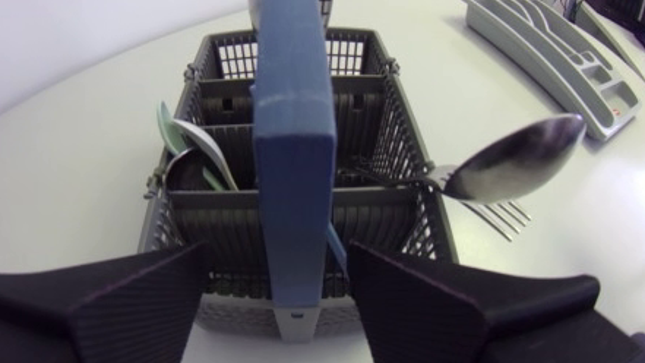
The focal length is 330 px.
[INFO] the smooth blue plastic handle at column 294, row 114 range from camera (cm): 6.2
[INFO] pixel column 372, row 49 depth from viewpoint (cm): 25.8
[INFO] viewer distance to the worktop at column 43, row 174 (cm): 29.5
[INFO] distant one of the basket at column 236, row 229, pixel column 448, row 41: pixel column 448, row 41
[INFO] camera range to pixel column 407, row 270 (cm): 7.3
[INFO] front-most of pixel column 541, row 30, pixel column 410, row 277: pixel column 410, row 277
[INFO] closer to camera (pixel column 196, row 214 vs pixel column 40, row 66): pixel column 196, row 214
